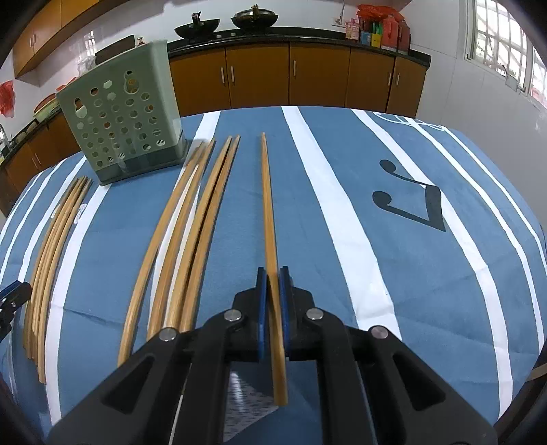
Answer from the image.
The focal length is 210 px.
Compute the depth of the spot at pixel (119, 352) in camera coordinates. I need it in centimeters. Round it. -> 9 centimeters.
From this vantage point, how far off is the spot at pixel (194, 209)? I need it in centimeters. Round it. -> 17 centimeters.
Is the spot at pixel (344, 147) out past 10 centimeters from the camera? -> Yes.
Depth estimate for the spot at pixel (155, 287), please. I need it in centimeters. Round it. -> 12 centimeters.
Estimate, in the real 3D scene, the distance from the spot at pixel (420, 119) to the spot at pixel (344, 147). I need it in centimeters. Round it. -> 180 centimeters.
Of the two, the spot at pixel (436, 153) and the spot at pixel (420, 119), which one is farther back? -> The spot at pixel (420, 119).
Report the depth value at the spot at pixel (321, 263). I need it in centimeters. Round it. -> 14 centimeters.
